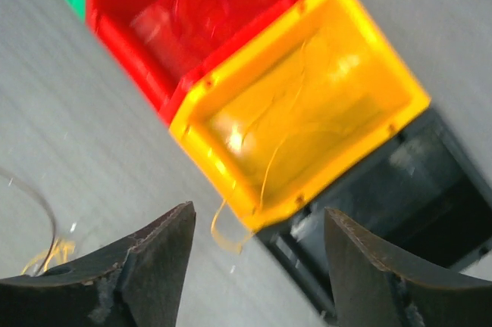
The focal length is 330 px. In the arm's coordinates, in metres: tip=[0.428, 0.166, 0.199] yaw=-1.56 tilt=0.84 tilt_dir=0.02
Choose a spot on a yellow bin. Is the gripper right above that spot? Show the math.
Yellow bin: pixel (297, 107)
Going straight down, the gripper lands at: (263, 184)
Offset right in the image ≈ 0.033 m
Offset up in the image ≈ 0.077 m
Image right, in the arm's axes = (cos(yaw), sin(yaw)) = (cos(-1.56), sin(-1.56)) = (0.011, -1.000)
Image up, in the arm's axes = (-sin(yaw), cos(yaw)) = (1.000, 0.011)
Move = offset right × image right + offset up × image up = 0.033 × (0.011, -1.000) + 0.077 × (1.000, 0.011) = (0.077, -0.032) m
Goal = tip + move = (0.428, 0.166) + (0.077, -0.032) = (0.505, 0.134) m
Length of the move = √(0.077² + (-0.032)²) = 0.083 m
Lined up (within 0.02 m)? 0.083 ≥ 0.02, so no
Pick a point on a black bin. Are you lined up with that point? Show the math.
Black bin: pixel (411, 213)
Going straight down, the gripper lands at: (263, 184)
Offset right in the image ≈ 0.149 m
Offset up in the image ≈ -0.029 m
Image right, in the arm's axes = (cos(yaw), sin(yaw)) = (cos(-1.56), sin(-1.56)) = (0.011, -1.000)
Image up, in the arm's axes = (-sin(yaw), cos(yaw)) = (1.000, 0.011)
Move = offset right × image right + offset up × image up = 0.149 × (0.011, -1.000) + (-0.029) × (1.000, 0.011) = (-0.027, -0.149) m
Goal = tip + move = (0.428, 0.166) + (-0.027, -0.149) = (0.401, 0.017) m
Length of the move = √((-0.027)² + (-0.149)²) = 0.151 m
Lined up (within 0.02 m)? 0.151 ≥ 0.02, so no
